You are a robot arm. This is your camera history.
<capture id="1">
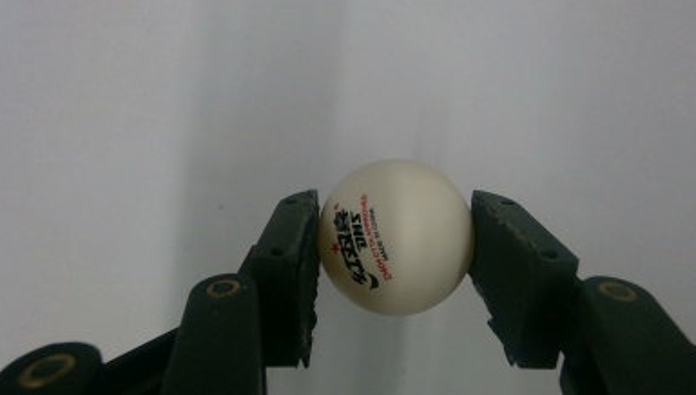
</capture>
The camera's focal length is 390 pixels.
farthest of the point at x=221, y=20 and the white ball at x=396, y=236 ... point at x=221, y=20
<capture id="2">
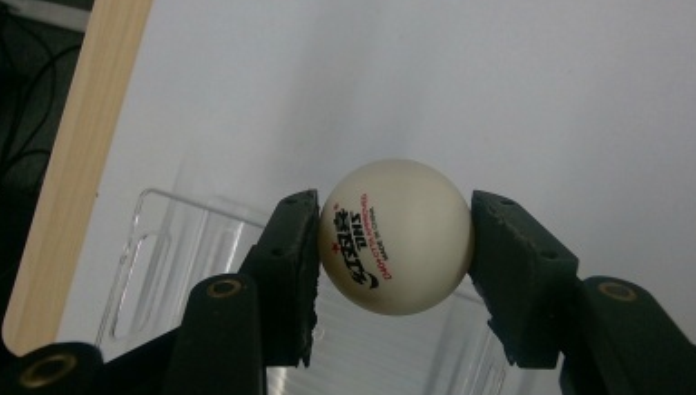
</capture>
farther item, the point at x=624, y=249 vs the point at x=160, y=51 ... point at x=160, y=51
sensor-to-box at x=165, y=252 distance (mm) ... 371
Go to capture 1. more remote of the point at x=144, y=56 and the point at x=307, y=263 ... point at x=144, y=56
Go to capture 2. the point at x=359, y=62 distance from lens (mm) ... 324
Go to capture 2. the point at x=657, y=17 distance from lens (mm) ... 262
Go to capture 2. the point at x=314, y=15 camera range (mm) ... 337
